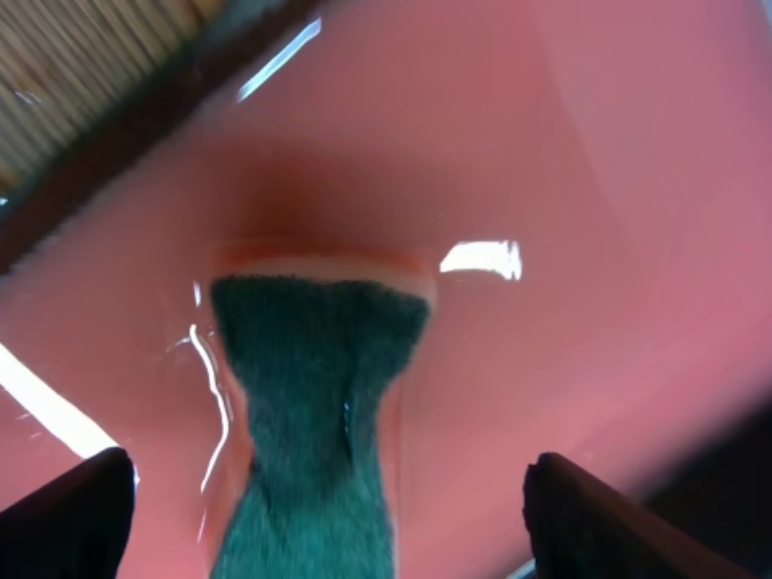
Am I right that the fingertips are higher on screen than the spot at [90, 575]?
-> yes
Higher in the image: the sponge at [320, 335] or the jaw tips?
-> the sponge at [320, 335]
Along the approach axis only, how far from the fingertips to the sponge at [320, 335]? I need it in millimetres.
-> 26 millimetres
